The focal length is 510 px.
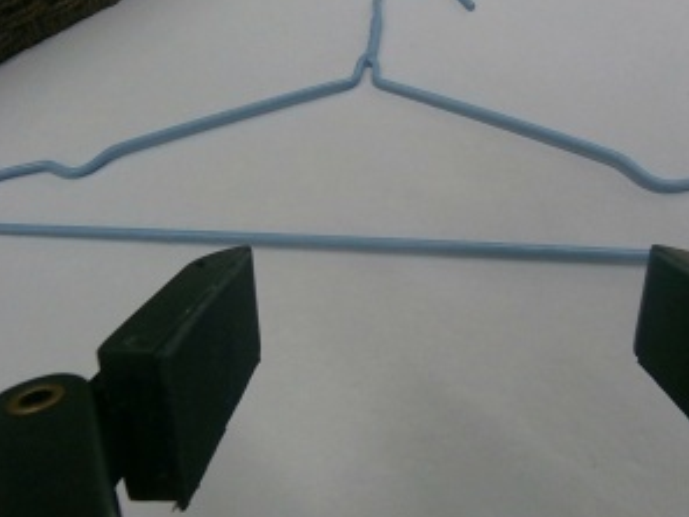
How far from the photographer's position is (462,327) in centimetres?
18.2

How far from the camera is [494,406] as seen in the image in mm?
165

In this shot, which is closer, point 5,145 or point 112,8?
point 5,145

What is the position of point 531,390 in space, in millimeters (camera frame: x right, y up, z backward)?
(63, -44, -165)

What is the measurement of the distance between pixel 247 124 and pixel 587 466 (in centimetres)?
21.4

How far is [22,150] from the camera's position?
0.938ft

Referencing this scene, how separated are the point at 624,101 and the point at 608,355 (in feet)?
0.42

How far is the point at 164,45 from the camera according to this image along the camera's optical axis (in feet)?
1.03

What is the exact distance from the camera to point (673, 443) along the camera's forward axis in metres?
0.15

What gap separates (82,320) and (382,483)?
0.14 meters

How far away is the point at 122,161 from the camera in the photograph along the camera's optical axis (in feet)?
0.87

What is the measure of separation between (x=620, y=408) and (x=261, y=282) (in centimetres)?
14.0

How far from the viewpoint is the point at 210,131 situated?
0.27 meters

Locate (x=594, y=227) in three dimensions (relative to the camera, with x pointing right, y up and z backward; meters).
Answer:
(0.099, 0.012, -0.191)

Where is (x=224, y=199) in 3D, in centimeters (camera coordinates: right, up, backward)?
(-5.4, 2.7, -23.9)

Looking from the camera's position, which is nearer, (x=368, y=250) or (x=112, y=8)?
(x=368, y=250)

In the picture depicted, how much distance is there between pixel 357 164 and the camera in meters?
0.23

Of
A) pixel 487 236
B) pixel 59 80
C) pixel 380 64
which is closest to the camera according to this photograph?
pixel 487 236

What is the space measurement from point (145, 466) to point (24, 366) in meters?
0.17

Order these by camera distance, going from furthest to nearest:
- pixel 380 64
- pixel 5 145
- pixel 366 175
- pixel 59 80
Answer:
pixel 59 80 > pixel 5 145 > pixel 380 64 > pixel 366 175

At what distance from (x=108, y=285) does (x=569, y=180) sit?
0.20 m

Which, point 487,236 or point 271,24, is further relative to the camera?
point 271,24

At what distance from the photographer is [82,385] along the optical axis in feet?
0.23
